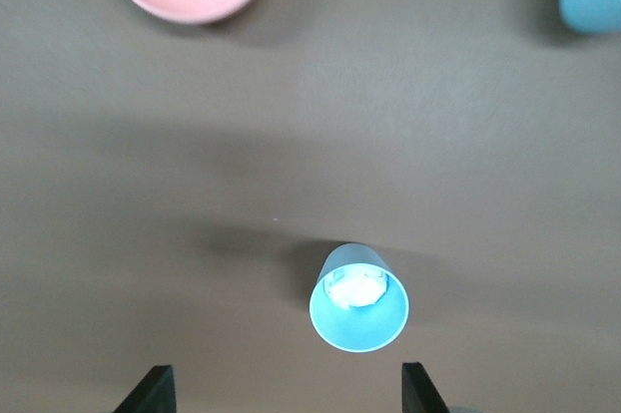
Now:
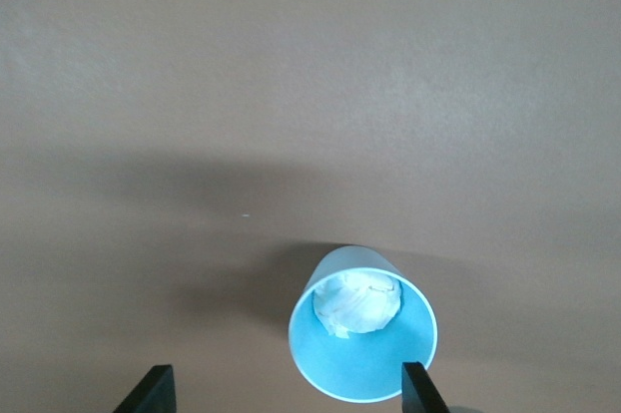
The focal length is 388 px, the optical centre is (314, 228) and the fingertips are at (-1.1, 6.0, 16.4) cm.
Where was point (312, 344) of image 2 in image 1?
[323, 312]
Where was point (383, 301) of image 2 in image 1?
[374, 284]
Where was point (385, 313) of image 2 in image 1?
[375, 293]
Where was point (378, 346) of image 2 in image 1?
[369, 316]
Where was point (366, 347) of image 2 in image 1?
[361, 316]
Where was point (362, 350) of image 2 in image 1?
[358, 318]
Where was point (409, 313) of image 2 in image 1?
[392, 294]
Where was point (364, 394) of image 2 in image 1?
[359, 343]
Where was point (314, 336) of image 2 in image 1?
[324, 307]
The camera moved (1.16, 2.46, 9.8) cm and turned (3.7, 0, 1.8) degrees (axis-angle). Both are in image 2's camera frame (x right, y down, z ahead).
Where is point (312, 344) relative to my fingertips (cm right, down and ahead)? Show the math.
In image 1: (323, 312)
Lens distortion: small
Without the rotation = (323, 312) rotated by (-3.7, 0, -1.8) degrees = (326, 338)
Disparity in x = 326 − 312 = 14 px
Pixels from centre = 326 − 314 = 12 px
Depth = (focal length × move right − pixels from centre × move ahead) / disparity = (388 × 1.16 − 12 × 9.8) / 14 = (450.08 − 117.6) / 14 = 332.48 / 14 = 23.7 cm
Right of the camera = (x − centre x) × depth / focal length = (312 − 314) × 23.7 / 388 = -0.1 cm
Down from the camera = (y − centre y) × depth / focal length = (344 − 228) × 23.7 / 388 = 7.1 cm
Offset = (right, down, depth) − fingertips = (-0.1, 7.1, 23.7) − (-1.1, 6.0, 16.4) = (1.0, 1.1, 7.3) cm
Is that point where the fingertips would close? no
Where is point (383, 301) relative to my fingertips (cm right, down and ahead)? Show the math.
In image 1: (374, 284)
Lens distortion: small
Without the rotation = (374, 284) rotated by (-3.7, 0, -1.8) degrees = (377, 308)
Disparity in y = 308 − 301 = 7 px, too small to triangulate
Depth by eye ≈ 24.6 cm
Right of the camera = (x − centre x) × depth / focal length = (383 − 314) × 24.6 / 388 = 4.4 cm
Down from the camera = (y − centre y) × depth / focal length = (301 − 228) × 24.6 / 388 = 4.6 cm
Offset = (right, down, depth) − fingertips = (4.4, 4.6, 24.6) − (-1.1, 6.0, 16.4) = (5.5, -1.4, 8.2) cm
Is that point where the fingertips would close? no
